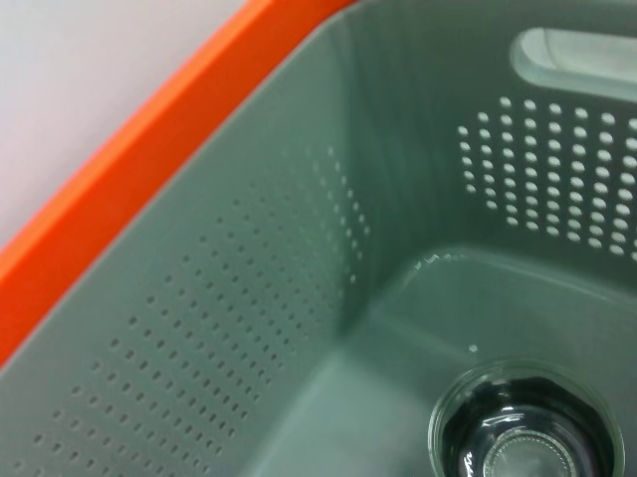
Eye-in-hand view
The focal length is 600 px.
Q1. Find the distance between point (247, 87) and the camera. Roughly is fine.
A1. About 22 cm.

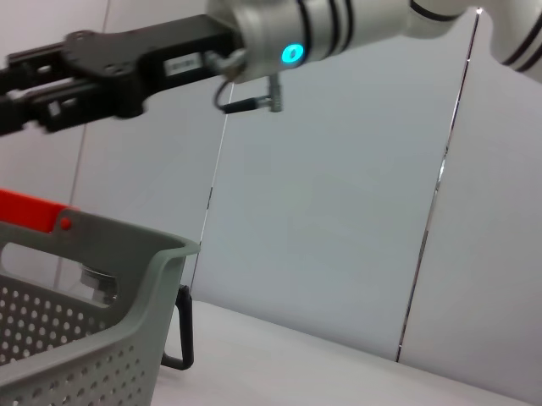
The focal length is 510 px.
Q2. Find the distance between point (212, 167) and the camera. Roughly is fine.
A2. About 94 cm.

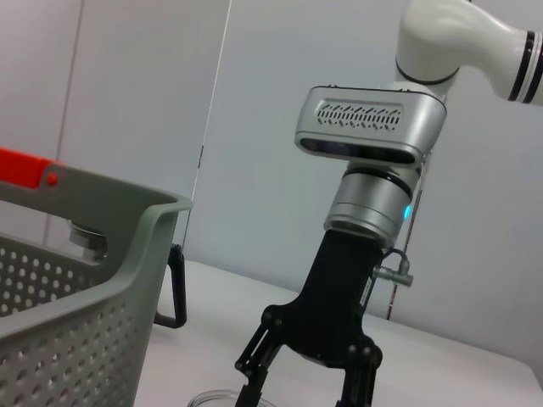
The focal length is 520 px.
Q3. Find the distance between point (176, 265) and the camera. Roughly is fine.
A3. About 55 cm.

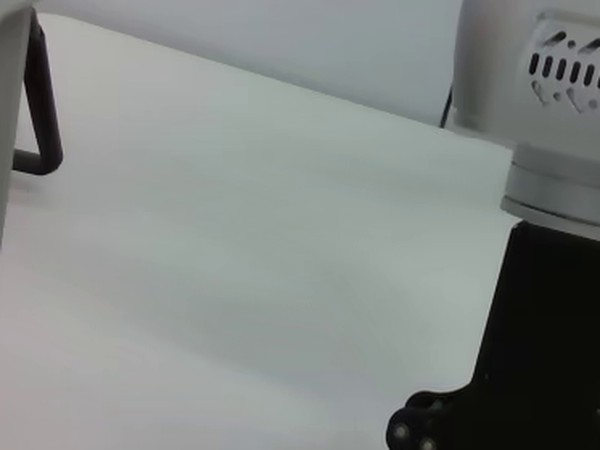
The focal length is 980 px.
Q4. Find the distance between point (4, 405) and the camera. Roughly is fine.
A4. About 40 cm.

